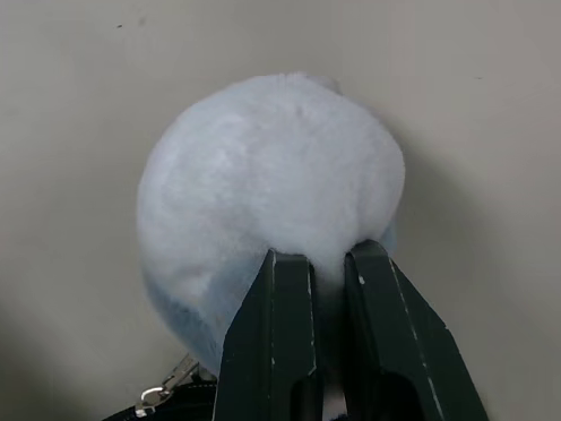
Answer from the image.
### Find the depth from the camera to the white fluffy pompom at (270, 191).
9 centimetres.

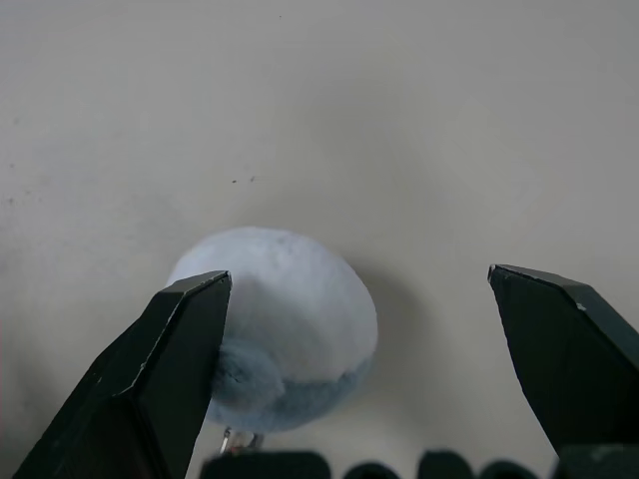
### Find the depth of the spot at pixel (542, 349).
8 centimetres.

